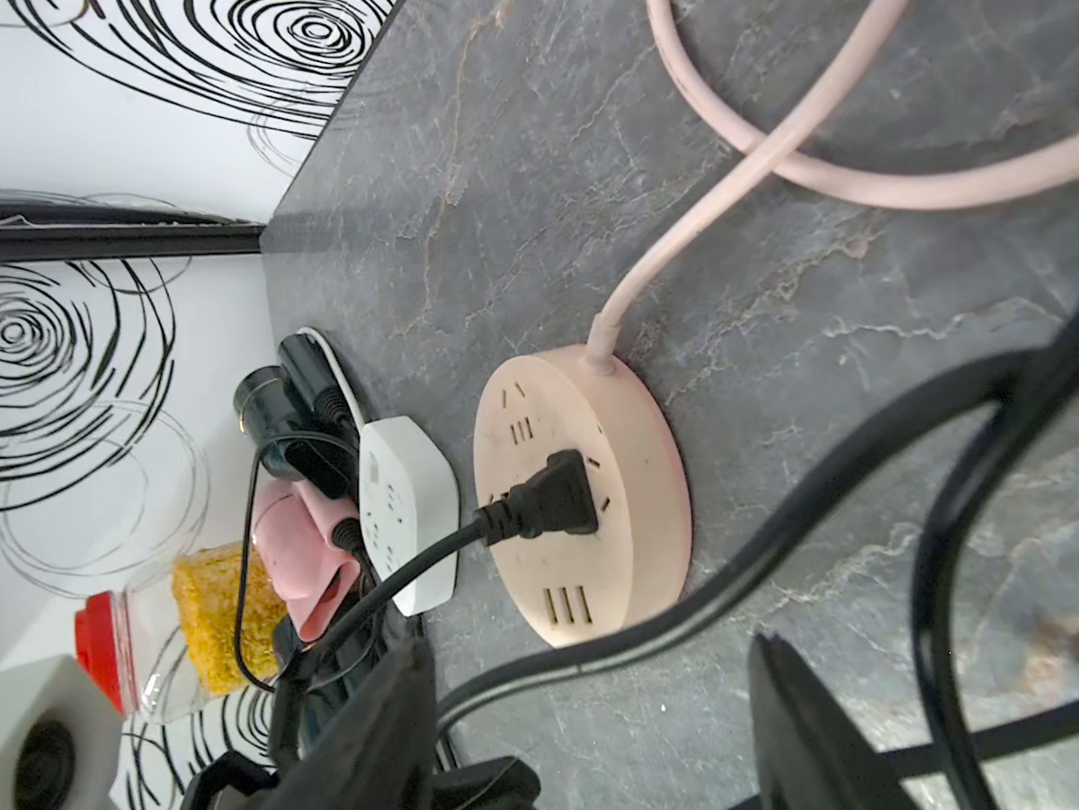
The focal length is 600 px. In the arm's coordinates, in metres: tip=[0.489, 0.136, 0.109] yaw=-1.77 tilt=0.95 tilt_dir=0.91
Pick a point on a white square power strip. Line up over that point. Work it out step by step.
White square power strip: at (409, 494)
Where the gripper would land: (893, 514)
Error right in the image ≈ -0.260 m
Error up in the image ≈ -0.063 m (as if seen from straight overhead; perspective puts the point's pixel above the landing spot)
Image right, in the arm's axes = (cos(yaw), sin(yaw)) = (cos(-1.77), sin(-1.77)) = (-0.198, -0.980)
Image up, in the arm's axes = (-sin(yaw), cos(yaw)) = (0.980, -0.198)
Move = error right × image right + error up × image up = -0.260 × (-0.198, -0.980) + (-0.063) × (0.980, -0.198) = (-0.010, 0.267) m
Target = tip + move = (0.489, 0.136) + (-0.010, 0.267) = (0.479, 0.403) m
Distance to move = √((-0.010)² + 0.267²) = 0.267 m
Lined up already (within 0.02 m)? 0.267 ≥ 0.02, so no
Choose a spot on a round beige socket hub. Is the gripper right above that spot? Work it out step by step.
Round beige socket hub: at (589, 584)
Where the gripper would land: (893, 514)
Error right in the image ≈ -0.093 m
Error up in the image ≈ -0.047 m
Image right, in the arm's axes = (cos(yaw), sin(yaw)) = (cos(-1.77), sin(-1.77)) = (-0.198, -0.980)
Image up, in the arm's axes = (-sin(yaw), cos(yaw)) = (0.980, -0.198)
Move = error right × image right + error up × image up = -0.093 × (-0.198, -0.980) + (-0.047) × (0.980, -0.198) = (-0.028, 0.100) m
Target = tip + move = (0.489, 0.136) + (-0.028, 0.100) = (0.461, 0.236) m
Distance to move = √((-0.028)² + 0.100²) = 0.104 m
Lined up (within 0.02 m)? 0.104 ≥ 0.02, so no
